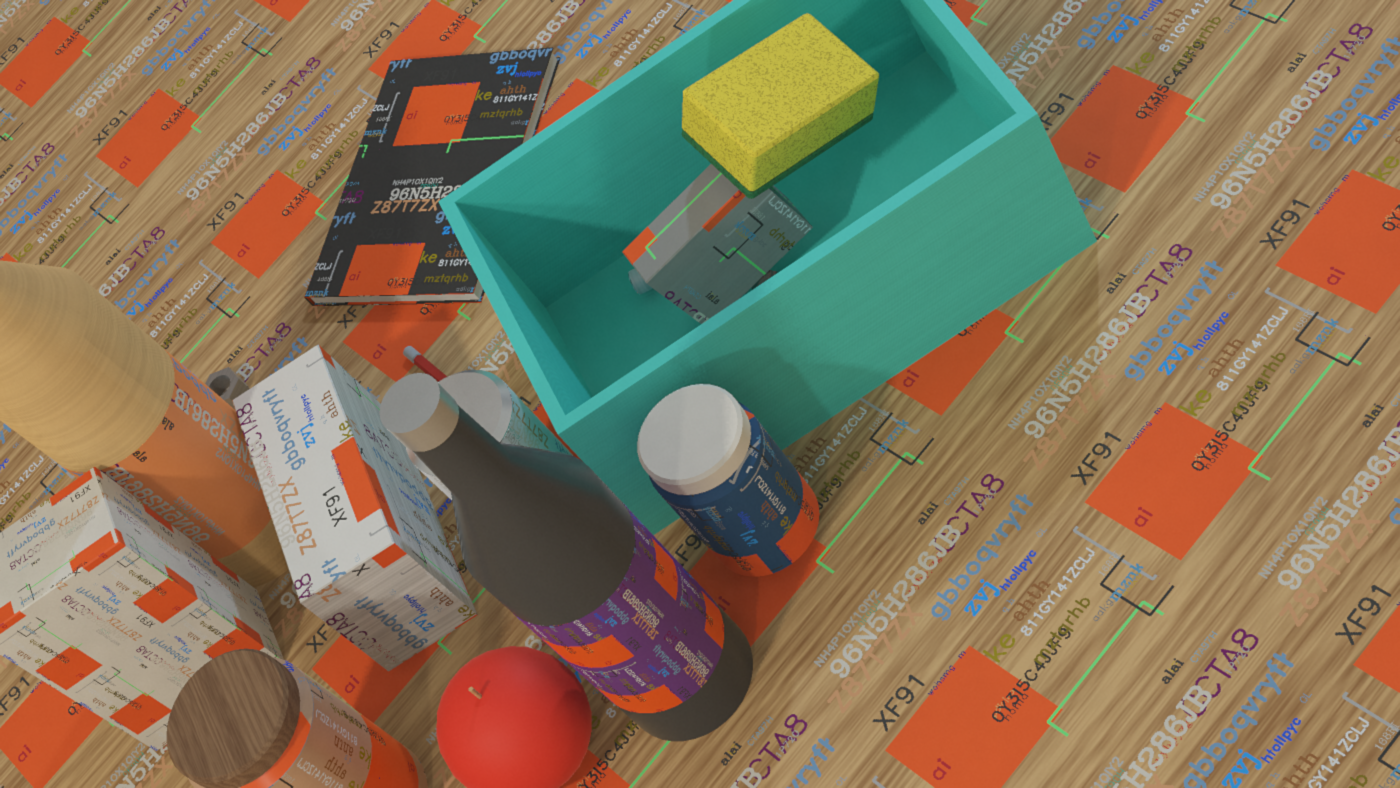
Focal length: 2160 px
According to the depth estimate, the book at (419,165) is 1.45 m from the camera.
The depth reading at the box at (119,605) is 1.20 m.
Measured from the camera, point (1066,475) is 1.14 m away.
